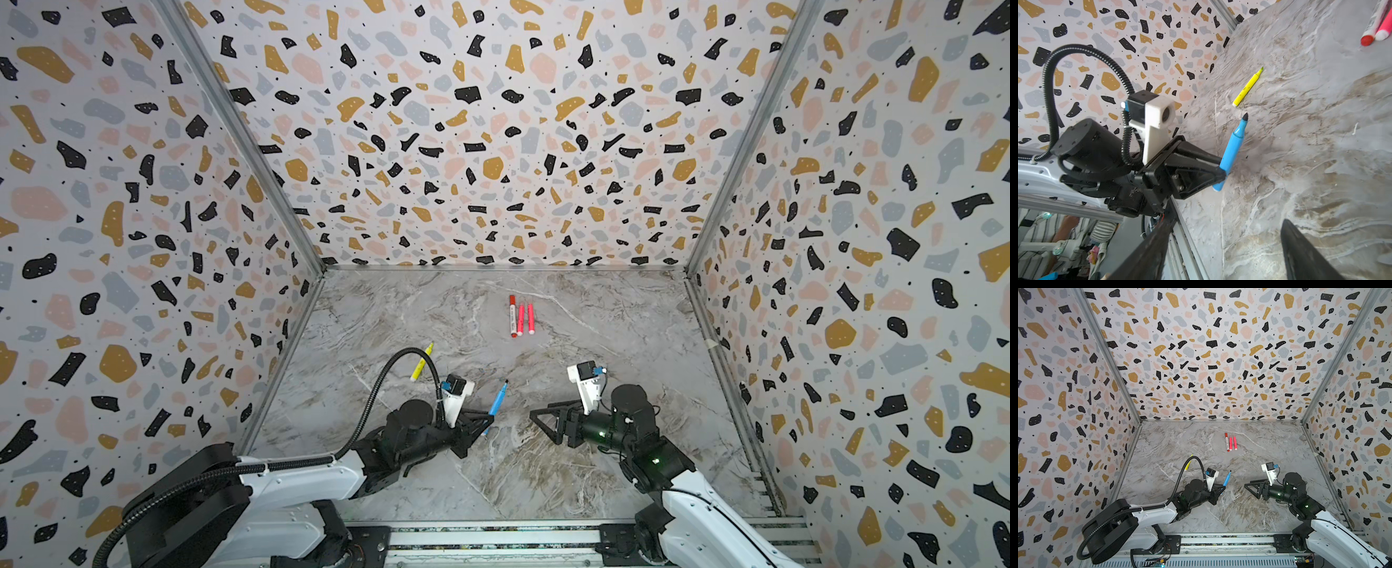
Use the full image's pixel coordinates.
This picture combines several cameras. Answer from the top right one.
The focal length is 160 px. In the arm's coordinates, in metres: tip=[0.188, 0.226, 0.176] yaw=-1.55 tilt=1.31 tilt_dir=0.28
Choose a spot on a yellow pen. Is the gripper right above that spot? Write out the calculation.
Yellow pen: at (1247, 87)
Going straight down, the gripper lands at: (1320, 257)
Error right in the image ≈ -0.038 m
Error up in the image ≈ 0.357 m
Image right, in the arm's axes = (cos(yaw), sin(yaw)) = (cos(-1.55), sin(-1.55)) = (0.021, -1.000)
Image up, in the arm's axes = (-sin(yaw), cos(yaw)) = (1.000, 0.021)
Move = error right × image right + error up × image up = -0.038 × (0.021, -1.000) + 0.357 × (1.000, 0.021) = (0.356, 0.045) m
New position = tip + move = (0.188, 0.226) + (0.356, 0.045) = (0.544, 0.271) m
Length of the move = √(0.356² + 0.045²) = 0.359 m
Lined up (within 0.02 m)? 0.359 ≥ 0.02, so no
